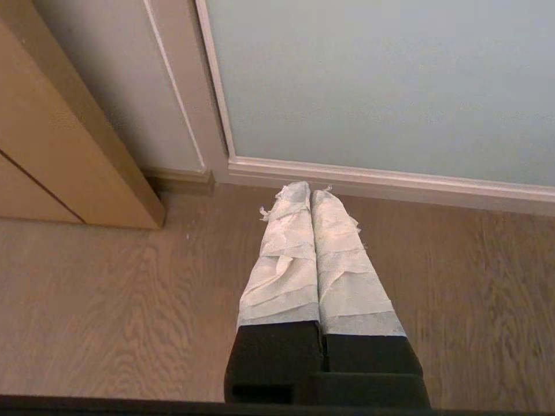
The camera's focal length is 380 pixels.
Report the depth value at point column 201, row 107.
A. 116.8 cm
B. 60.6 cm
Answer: B
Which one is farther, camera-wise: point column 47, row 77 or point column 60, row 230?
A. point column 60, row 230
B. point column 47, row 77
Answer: A
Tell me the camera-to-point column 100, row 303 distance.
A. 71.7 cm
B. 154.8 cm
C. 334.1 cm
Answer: A
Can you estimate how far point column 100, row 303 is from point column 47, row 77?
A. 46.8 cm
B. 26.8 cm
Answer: A
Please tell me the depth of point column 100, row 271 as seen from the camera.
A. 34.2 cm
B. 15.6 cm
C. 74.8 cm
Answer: C
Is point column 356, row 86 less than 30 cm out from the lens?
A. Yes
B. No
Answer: B
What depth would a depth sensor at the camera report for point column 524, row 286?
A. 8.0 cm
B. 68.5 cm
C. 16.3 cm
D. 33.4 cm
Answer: B
